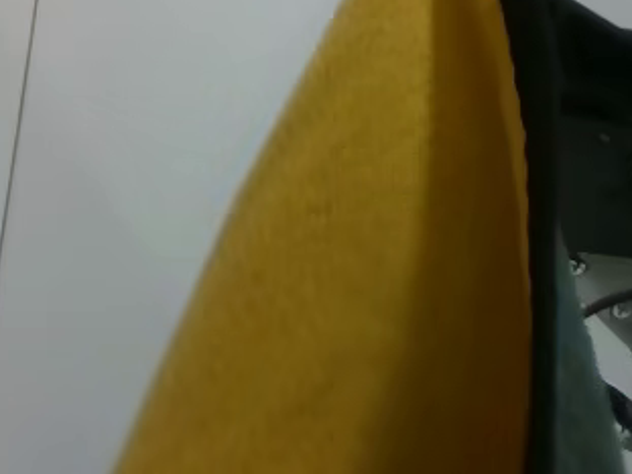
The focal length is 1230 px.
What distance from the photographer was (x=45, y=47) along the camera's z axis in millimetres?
766

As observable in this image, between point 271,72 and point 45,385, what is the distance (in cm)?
37.6

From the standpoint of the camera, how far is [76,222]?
766 mm

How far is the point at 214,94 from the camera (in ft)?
3.03

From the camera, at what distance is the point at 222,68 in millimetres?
938

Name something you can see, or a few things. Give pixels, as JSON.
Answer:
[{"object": "towel", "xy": [334, 434]}]

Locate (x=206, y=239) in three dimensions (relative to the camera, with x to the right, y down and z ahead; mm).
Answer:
(-78, 1, 885)

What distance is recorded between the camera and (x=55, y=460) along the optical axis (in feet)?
2.34

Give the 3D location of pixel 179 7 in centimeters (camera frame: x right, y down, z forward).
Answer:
(-9.7, -16.4, 90.0)

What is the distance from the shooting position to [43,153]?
2.459 feet

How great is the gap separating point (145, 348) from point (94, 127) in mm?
146

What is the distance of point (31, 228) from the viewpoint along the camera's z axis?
0.73 m

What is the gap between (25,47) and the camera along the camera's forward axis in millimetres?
749

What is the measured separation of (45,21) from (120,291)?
0.17 meters

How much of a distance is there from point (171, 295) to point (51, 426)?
5.90 inches
